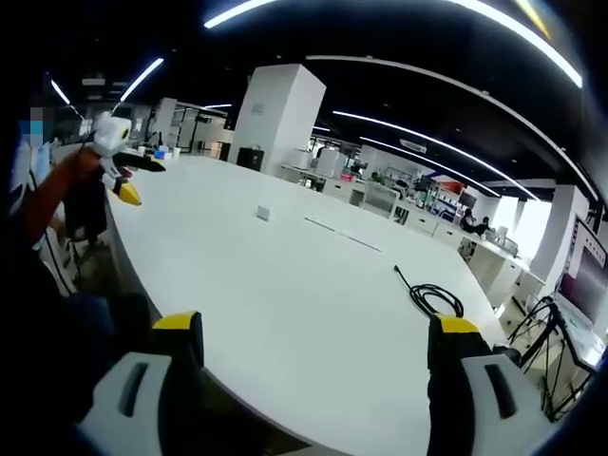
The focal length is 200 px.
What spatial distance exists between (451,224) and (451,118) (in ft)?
7.203

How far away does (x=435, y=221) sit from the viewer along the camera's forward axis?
2134mm

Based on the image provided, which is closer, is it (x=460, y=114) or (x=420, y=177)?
(x=460, y=114)

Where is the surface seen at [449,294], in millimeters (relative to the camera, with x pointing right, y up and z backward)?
(366, -181, -430)

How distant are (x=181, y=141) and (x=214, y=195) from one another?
22.539 feet

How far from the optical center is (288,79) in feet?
7.943

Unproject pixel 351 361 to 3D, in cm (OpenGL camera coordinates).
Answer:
(4.6, -17.3, -21.3)

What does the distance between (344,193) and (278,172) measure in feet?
3.877

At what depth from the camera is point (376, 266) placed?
0.508m

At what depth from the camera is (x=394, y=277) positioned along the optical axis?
0.469 metres

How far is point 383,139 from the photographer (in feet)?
17.921

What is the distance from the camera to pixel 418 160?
17.878 feet

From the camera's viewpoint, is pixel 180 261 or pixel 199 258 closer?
pixel 180 261

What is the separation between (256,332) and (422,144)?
251.80 inches

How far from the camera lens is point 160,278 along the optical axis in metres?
0.233

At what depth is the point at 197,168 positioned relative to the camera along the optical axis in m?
1.069

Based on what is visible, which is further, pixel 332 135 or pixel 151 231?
pixel 332 135
